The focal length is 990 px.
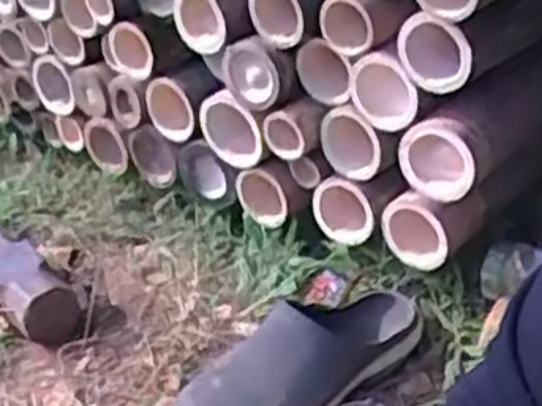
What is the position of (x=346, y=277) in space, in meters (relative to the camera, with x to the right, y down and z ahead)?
(0.087, 0.086, 1.137)

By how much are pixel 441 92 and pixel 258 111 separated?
0.230 metres

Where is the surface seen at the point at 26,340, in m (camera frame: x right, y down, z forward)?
(-0.266, 0.150, 1.084)

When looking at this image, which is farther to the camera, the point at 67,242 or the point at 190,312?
the point at 67,242

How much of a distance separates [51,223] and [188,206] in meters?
0.195

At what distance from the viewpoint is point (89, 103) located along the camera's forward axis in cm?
134.1

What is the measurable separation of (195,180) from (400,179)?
28.5 centimetres

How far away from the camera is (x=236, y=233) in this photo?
1242 millimetres

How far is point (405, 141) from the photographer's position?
100.5 cm

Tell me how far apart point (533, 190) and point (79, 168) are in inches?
25.86

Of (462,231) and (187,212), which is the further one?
(187,212)

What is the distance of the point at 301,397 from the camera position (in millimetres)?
930

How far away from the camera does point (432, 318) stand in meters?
1.072

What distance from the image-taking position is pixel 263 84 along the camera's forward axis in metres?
1.101

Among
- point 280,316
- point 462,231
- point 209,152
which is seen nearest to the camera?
point 280,316

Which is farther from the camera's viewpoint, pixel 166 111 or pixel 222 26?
pixel 166 111

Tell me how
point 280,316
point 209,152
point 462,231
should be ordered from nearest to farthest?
point 280,316 → point 462,231 → point 209,152

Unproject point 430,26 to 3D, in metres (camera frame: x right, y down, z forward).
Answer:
(0.149, -0.165, 0.926)

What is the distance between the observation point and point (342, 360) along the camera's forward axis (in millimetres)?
957

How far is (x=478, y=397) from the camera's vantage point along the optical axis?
1.145 feet

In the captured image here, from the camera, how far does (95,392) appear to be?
1008mm

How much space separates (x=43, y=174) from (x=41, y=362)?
0.434 meters

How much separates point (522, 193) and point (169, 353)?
0.443 m
